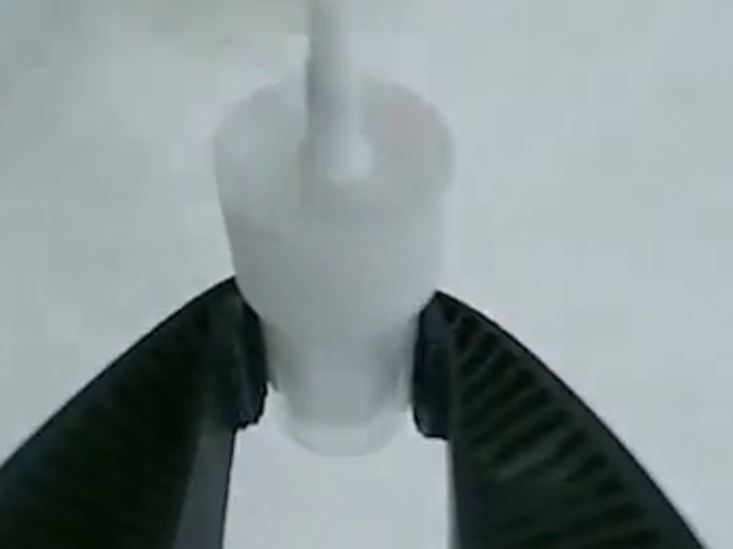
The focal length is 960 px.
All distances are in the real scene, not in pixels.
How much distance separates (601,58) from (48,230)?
108 mm

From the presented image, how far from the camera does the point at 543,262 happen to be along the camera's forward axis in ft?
0.65

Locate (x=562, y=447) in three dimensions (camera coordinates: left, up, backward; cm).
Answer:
(-2.1, -1.8, -10.5)

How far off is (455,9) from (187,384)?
9.1 cm

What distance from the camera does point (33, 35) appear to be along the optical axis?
6.36 inches

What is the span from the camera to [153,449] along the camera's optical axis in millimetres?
105

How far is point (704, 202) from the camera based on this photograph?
197 millimetres

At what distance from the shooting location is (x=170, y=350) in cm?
12.2

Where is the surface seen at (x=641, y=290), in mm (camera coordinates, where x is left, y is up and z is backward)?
(-58, -3, -204)

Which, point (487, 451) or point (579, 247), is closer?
point (487, 451)

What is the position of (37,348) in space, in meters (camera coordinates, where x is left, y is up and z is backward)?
(0.064, -0.014, -0.192)

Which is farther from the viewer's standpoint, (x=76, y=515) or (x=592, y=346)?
(x=592, y=346)

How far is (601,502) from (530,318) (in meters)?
0.11

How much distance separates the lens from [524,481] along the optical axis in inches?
3.93

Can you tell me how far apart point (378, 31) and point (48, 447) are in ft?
0.32

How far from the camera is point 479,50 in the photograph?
17.6 cm

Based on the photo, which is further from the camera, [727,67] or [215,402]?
[727,67]

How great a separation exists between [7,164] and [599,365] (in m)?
0.13

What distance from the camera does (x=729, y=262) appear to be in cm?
20.5

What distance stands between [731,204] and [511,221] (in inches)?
1.84

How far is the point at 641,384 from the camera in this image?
21.6cm
